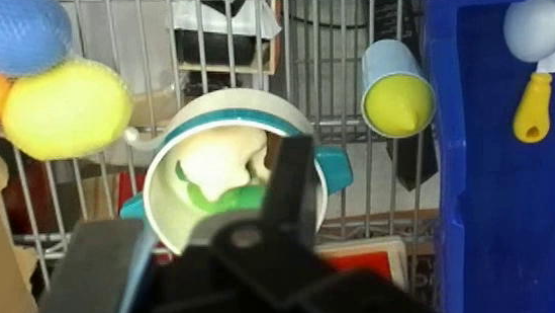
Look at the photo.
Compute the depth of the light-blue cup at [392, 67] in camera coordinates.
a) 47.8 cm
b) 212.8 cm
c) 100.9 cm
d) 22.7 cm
a)
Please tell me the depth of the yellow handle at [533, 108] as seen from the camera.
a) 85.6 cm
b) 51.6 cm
b)
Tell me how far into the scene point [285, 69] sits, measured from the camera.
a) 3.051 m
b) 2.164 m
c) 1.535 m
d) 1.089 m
d)
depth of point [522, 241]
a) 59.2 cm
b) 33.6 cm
a)
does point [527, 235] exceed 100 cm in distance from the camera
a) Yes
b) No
b)
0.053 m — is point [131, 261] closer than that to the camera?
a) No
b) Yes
a)
